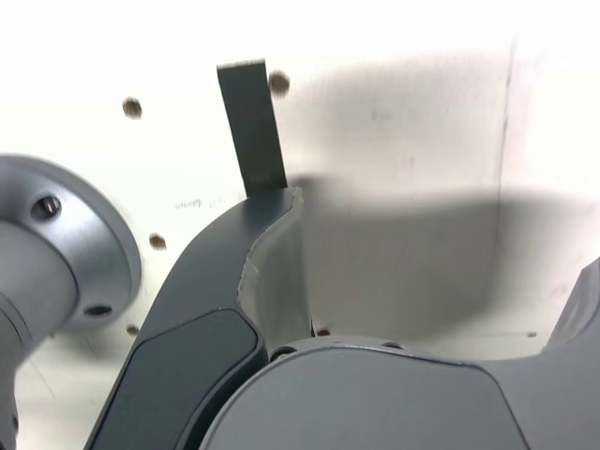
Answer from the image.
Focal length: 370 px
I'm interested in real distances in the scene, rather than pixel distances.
The Euclidean distance from pixel 354,90 to pixel 343,203 measures 5 cm.
Pixel 186,95 is at a depth of 15 cm.
The depth of pixel 303,163 is 16 cm.
Of the two, pixel 214,328 and pixel 343,203, the farther is pixel 343,203.
Pixel 186,95 and pixel 303,163 are 6 cm apart.
